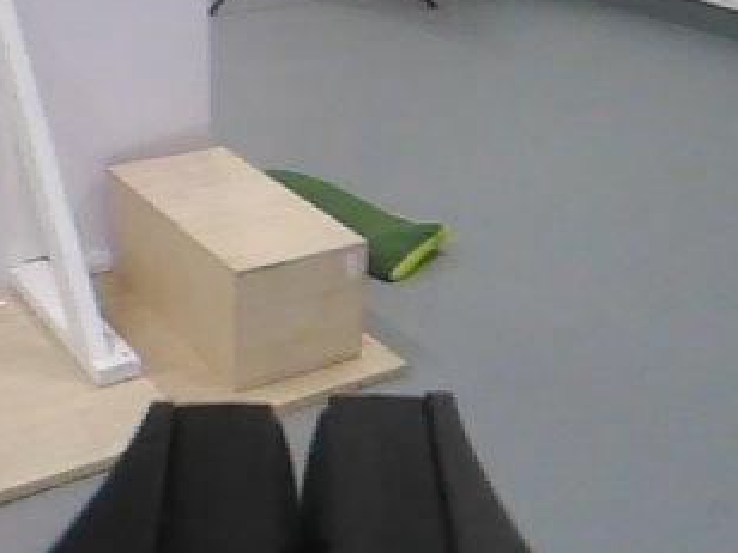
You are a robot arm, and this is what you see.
How far away from the viewer does the white angled brace at (49,209) sit?

180 cm

The spot at (729,101) or the wooden box at (240,259): which one is farther away from the camera?

the spot at (729,101)

please estimate depth for the spot at (571,156)

278 cm

Can you measure the wooden box at (240,259) to the white angled brace at (49,209)?

33 cm

Which would the camera see as farther away: the spot at (214,123) or the spot at (226,353)?

the spot at (214,123)

What distance separates the spot at (415,381) from the camera?

184 cm

Can you tell how far the spot at (684,87) is from the camera?

332 cm

